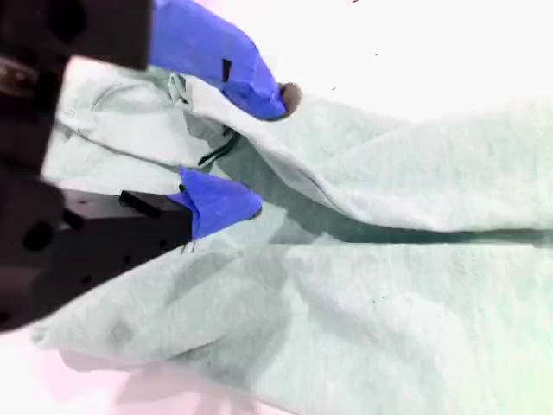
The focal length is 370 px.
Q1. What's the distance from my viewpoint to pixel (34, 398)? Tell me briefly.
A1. About 189 millimeters from the camera.

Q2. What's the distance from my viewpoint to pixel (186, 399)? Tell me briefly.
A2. About 161 millimeters from the camera.

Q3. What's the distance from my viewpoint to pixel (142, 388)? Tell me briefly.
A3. About 171 millimeters from the camera.

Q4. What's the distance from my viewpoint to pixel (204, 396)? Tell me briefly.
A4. About 158 millimeters from the camera.

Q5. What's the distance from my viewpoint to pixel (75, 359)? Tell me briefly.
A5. About 190 millimeters from the camera.

